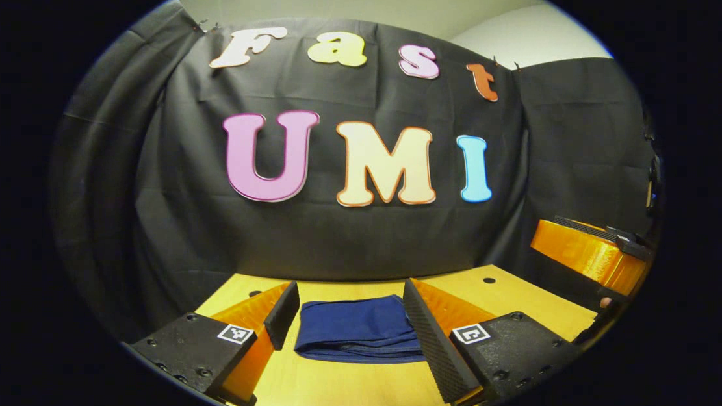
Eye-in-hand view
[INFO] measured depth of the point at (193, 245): 556 mm
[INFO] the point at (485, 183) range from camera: 730 mm
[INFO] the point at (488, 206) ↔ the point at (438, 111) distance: 475 mm
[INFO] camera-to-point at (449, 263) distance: 747 mm
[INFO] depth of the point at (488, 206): 749 mm
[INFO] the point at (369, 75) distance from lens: 582 mm
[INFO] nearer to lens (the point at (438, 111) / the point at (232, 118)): The point at (232, 118)
